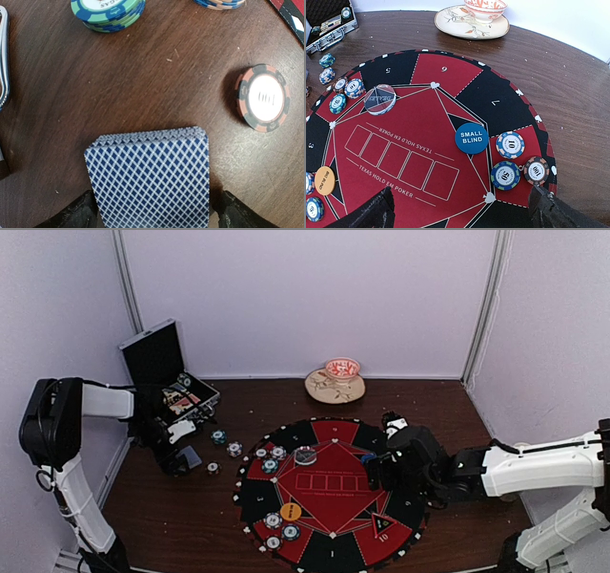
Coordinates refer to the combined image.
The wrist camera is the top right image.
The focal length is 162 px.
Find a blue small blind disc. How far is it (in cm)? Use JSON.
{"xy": [472, 138], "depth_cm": 22.9}
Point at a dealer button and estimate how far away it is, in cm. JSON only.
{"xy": [380, 99], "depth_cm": 25.5}
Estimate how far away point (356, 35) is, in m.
0.39
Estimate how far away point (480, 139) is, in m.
0.23
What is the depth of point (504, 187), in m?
0.19
